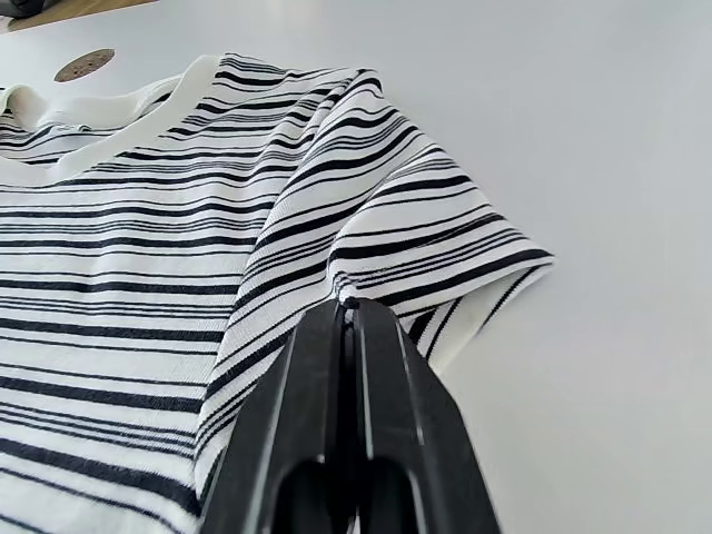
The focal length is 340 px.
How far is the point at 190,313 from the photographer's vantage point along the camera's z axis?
106mm

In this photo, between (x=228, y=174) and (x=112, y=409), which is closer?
(x=112, y=409)

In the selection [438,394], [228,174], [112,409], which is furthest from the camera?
[228,174]

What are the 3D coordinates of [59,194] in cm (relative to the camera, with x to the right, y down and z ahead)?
(-13.6, -4.4, 15.6)

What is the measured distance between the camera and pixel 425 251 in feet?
0.33

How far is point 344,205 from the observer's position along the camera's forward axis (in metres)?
0.12

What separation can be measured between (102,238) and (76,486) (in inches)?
3.54

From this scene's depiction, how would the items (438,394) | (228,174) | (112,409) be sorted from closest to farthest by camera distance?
(438,394), (112,409), (228,174)

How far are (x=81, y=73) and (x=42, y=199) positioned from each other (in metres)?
0.16

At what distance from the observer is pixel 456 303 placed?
9.7 centimetres

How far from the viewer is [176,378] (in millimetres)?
96

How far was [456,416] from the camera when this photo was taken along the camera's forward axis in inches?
2.35

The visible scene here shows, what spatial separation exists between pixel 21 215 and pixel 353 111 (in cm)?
15.6

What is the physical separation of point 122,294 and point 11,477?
2.28 inches

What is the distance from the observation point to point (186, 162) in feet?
0.50

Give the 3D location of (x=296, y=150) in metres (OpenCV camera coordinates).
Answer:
(-0.023, -0.056, 0.138)

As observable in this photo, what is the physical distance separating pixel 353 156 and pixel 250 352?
80 millimetres

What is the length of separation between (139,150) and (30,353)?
0.332 ft

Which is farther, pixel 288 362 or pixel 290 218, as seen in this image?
pixel 290 218

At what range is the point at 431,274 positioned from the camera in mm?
99

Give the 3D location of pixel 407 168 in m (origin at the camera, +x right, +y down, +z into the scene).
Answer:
(0.019, -0.043, 0.120)

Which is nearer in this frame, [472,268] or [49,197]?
[472,268]

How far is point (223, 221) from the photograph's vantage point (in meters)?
0.12
